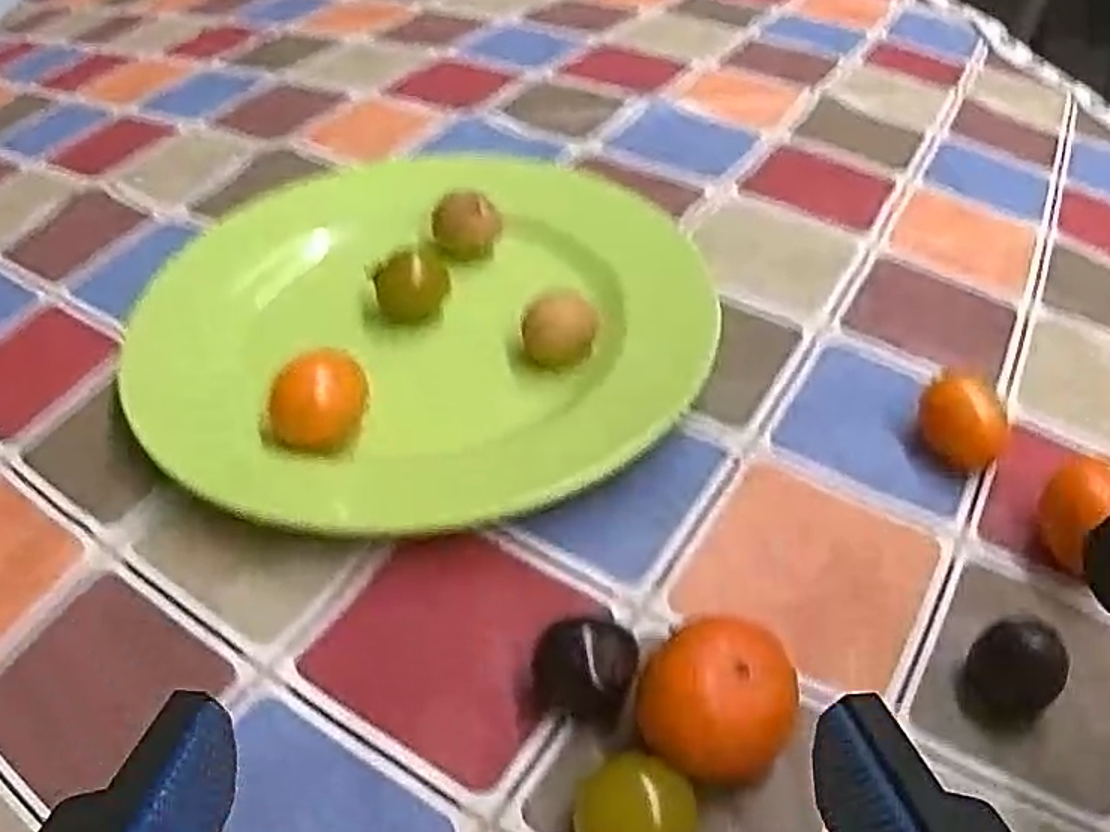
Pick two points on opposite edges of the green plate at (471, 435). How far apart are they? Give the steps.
True size ≈ 21.5 cm
Edge pixels: (118, 376), (718, 316)
Apparent size = √((718 - 118)² + (376 - 316)²) = 603 px
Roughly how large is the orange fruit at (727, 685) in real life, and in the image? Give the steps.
True size ≈ 3.9 cm
Edge pixels: (674, 765), (765, 629)
Apparent size = √((765 - 674)² + (765 - 629)²) = 164 px
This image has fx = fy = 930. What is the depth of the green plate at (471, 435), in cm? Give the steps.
Distance from the camera = focal length × true size / apparent size = 930 × 21.5 / 603 = 33.2 cm
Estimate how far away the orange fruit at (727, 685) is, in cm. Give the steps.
Distance from the camera = focal length × true size / apparent size = 930 × 3.9 / 164 = 22.1 cm
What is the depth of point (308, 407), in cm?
28.2
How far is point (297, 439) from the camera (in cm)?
28.5
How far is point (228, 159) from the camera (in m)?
0.467
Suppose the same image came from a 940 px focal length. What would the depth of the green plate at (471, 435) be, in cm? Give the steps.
Distance from the camera = focal length × true size / apparent size = 940 × 21.5 / 603 = 33.5 cm
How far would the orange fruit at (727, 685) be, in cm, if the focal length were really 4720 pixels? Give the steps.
Distance from the camera = focal length × true size / apparent size = 4720 × 3.9 / 164 = 112.2 cm
